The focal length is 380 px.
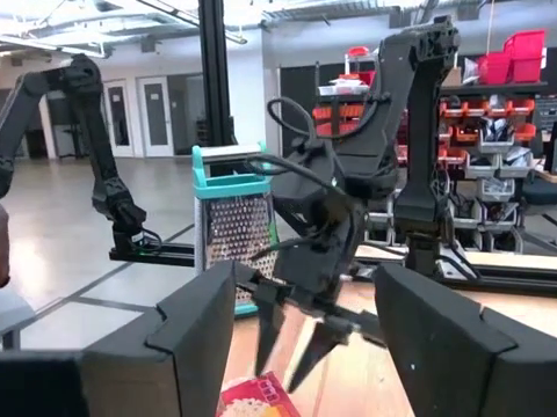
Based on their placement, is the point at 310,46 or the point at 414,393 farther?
the point at 310,46

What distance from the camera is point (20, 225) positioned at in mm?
3911

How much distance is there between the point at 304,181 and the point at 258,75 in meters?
4.820

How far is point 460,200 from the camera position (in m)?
2.112

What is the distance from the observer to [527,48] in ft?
5.974

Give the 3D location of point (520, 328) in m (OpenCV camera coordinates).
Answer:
(0.042, 0.021, 0.066)

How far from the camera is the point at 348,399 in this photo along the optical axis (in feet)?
1.325

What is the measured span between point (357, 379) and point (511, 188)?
1.907 m

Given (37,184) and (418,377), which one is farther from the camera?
(37,184)

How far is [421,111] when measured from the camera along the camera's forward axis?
57.6cm

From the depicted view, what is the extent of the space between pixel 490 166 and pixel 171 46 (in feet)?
13.828

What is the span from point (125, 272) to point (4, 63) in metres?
3.801

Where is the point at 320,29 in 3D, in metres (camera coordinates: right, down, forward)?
(0.519, -2.220, 4.646)

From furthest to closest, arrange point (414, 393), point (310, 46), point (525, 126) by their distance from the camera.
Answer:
point (310, 46) → point (525, 126) → point (414, 393)

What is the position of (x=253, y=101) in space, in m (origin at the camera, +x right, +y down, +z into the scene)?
(-0.335, -1.414, 4.936)

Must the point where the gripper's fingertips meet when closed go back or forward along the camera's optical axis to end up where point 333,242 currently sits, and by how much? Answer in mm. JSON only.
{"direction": "forward", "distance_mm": 258}

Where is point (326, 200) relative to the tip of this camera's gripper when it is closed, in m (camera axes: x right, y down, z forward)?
(0.038, -0.026, 0.249)

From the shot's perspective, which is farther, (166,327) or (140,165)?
(140,165)

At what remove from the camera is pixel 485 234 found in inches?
81.32

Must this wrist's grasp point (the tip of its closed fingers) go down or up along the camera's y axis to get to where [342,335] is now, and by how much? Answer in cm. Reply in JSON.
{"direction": "down", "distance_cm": 10.4}

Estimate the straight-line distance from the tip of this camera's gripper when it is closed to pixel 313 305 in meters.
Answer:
0.275

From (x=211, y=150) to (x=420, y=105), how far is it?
322 mm

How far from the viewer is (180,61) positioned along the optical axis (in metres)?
4.827

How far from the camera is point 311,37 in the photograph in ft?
15.359

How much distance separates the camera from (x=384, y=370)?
447mm

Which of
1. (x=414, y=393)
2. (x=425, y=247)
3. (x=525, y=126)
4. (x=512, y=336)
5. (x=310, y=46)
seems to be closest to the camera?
(x=512, y=336)

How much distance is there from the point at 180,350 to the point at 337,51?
5.076 meters
